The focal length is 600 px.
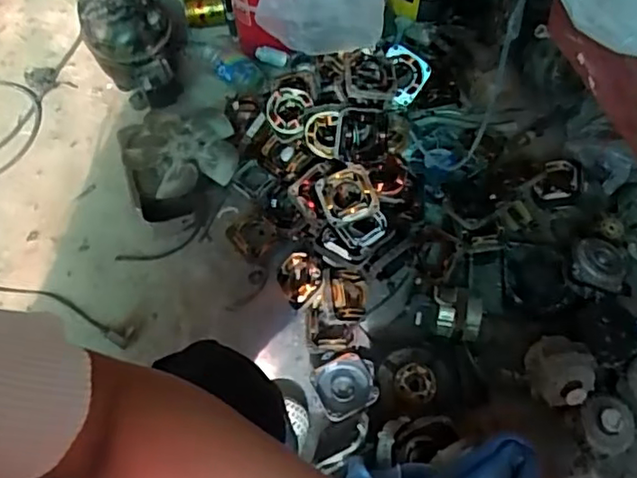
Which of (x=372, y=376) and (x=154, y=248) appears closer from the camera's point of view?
(x=372, y=376)

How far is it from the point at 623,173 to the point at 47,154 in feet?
3.300

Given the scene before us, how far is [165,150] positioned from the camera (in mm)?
979

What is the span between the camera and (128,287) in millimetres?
979

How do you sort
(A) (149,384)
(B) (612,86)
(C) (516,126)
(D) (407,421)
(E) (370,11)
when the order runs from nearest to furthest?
1. (A) (149,384)
2. (B) (612,86)
3. (E) (370,11)
4. (D) (407,421)
5. (C) (516,126)

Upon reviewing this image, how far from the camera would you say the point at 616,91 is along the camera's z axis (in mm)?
437

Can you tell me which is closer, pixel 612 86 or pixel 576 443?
pixel 612 86

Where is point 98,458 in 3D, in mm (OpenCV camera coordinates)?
(-131, 131, 376)

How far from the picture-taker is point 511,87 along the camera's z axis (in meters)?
1.083

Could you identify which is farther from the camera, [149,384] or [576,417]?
[576,417]

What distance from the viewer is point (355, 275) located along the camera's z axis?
921 millimetres

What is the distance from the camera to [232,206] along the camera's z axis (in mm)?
1029

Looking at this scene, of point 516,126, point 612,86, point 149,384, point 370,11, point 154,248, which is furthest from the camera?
point 516,126

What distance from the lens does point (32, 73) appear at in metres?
1.103

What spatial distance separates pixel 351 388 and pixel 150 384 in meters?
0.536

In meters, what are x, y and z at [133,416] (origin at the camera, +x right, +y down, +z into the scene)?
(-0.113, 0.107, 0.381)

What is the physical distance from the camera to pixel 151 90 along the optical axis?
1.016 m

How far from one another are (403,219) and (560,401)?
1.163ft

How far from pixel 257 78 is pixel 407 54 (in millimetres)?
278

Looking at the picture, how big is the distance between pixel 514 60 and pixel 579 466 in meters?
0.700

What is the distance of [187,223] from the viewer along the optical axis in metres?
0.991

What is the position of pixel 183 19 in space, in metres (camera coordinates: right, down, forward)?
(-0.261, -0.427, 1.145)

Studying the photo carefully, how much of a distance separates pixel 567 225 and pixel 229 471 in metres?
0.821
